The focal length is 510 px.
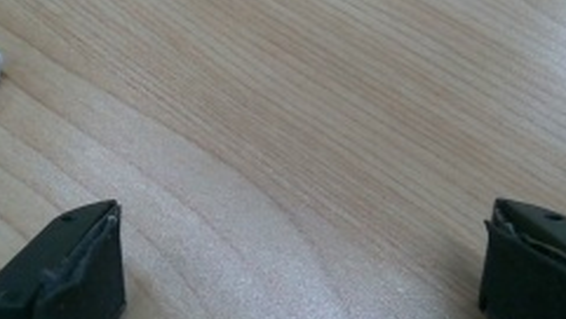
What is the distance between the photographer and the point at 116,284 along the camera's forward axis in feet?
0.283

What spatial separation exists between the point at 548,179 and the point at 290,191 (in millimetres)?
61

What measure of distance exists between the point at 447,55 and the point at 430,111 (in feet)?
0.064

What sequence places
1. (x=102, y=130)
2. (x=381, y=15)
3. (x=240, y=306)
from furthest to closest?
(x=381, y=15) > (x=102, y=130) > (x=240, y=306)

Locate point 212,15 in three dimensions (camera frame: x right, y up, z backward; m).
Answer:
(-0.020, 0.040, -0.145)

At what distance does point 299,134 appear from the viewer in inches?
4.95

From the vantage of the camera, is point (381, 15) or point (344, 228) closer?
point (344, 228)

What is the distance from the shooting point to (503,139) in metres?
0.127

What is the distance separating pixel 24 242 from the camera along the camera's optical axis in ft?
0.356

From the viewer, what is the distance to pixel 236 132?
12.5cm

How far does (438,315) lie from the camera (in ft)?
0.341

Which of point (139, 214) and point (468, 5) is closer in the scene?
point (139, 214)

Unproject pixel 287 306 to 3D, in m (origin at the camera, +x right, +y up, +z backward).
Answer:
(0.001, -0.031, -0.104)

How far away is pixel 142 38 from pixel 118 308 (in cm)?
7.6

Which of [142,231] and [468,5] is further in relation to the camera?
[468,5]

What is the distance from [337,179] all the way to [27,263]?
0.071 meters

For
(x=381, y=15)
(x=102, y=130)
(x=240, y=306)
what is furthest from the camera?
(x=381, y=15)

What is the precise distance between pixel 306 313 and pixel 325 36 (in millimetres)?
76

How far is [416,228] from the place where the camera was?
11.4 centimetres

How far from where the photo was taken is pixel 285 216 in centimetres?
11.4

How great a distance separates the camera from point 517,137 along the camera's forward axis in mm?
128

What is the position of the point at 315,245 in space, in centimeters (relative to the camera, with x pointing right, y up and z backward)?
(0.7, -1.9, -11.1)

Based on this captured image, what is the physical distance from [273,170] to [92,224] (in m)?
0.050
